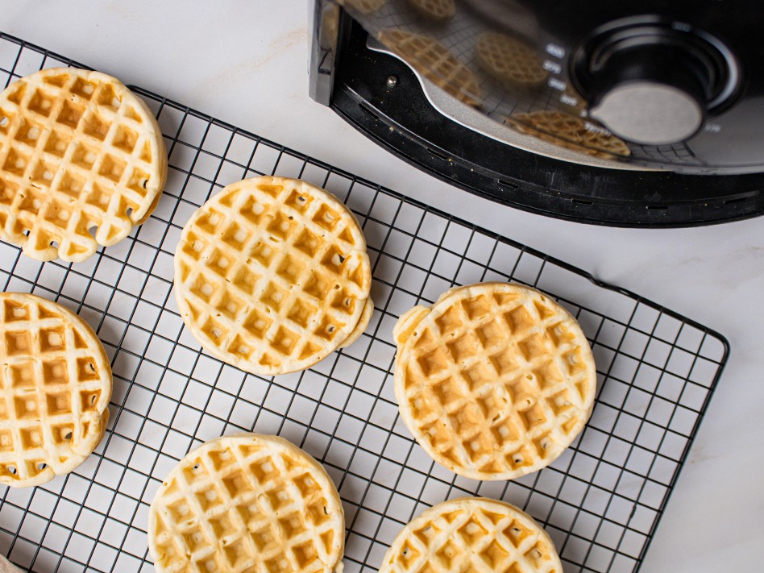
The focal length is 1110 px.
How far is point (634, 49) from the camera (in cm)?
42.3
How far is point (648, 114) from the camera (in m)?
0.425
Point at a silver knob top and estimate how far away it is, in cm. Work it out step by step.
Location: (649, 112)
Edge pixels: (590, 108), (702, 118)
Apparent size = sqrt((702 - 590)^2 + (118 - 108)^2) = 112 px
Actual size: about 4.3 cm
Distance from the camera = focal length * actual size / apparent size = 1110 * 4.3 / 112 = 42.6 cm
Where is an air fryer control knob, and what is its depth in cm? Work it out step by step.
Location: (649, 86)
Edge pixels: (586, 76), (706, 95)
Apparent size = sqrt((706 - 586)^2 + (95 - 76)^2) = 121 px
Actual size: about 4.6 cm
Distance from the camera = focal length * actual size / apparent size = 1110 * 4.6 / 121 = 42.2 cm
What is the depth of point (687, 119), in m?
0.423
